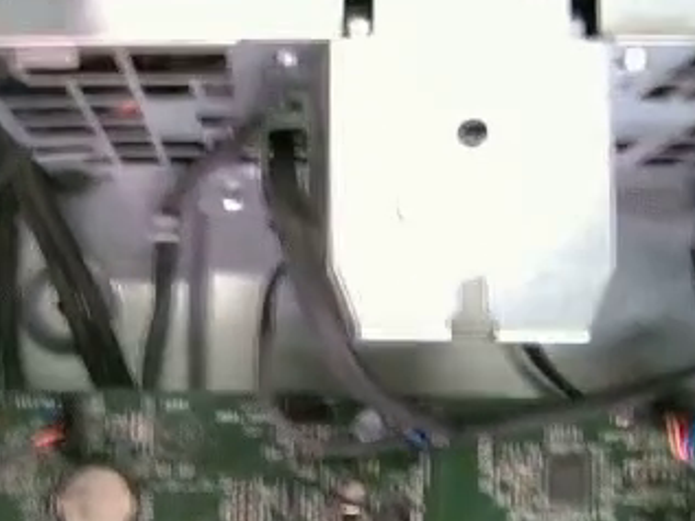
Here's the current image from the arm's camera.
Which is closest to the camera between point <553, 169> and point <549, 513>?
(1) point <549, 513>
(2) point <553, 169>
2
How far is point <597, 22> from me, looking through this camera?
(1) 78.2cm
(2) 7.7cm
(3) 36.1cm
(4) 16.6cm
4
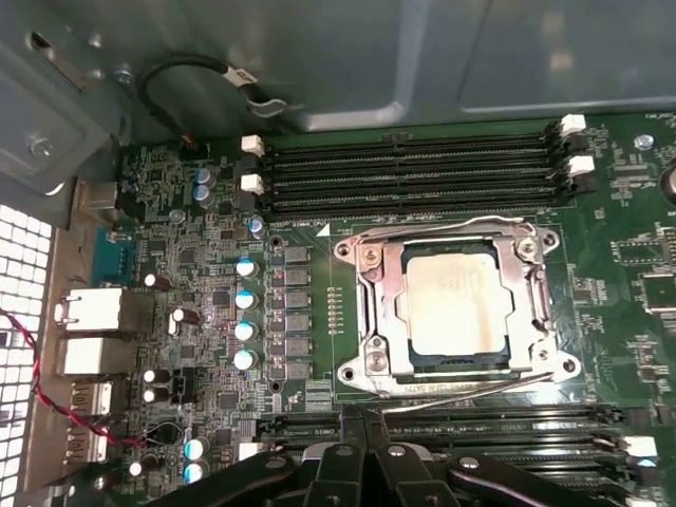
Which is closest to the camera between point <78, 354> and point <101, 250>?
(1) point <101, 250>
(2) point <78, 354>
2
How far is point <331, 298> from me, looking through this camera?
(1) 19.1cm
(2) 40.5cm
1
